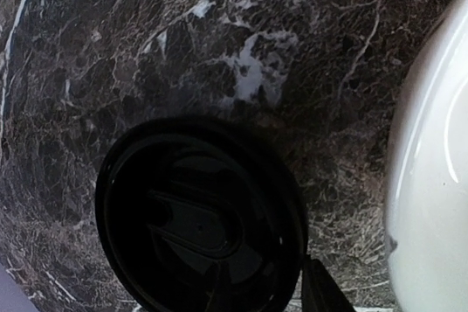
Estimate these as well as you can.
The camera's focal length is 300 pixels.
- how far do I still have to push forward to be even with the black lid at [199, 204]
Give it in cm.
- 2.8 cm.
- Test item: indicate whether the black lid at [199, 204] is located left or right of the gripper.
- Left.
